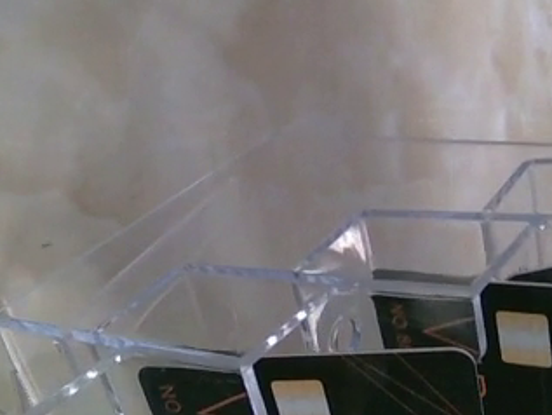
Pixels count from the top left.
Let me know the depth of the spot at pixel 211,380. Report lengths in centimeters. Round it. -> It's roughly 12 centimeters from the lens.
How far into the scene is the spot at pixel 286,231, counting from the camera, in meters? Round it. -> Maybe 0.18 meters.
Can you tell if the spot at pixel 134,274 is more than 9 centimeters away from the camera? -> Yes
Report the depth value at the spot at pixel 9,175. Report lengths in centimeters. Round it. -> It's 12 centimeters away.
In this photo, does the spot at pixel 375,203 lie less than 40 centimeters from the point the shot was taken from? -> Yes
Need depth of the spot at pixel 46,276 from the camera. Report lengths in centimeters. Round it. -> Close to 13 centimeters.
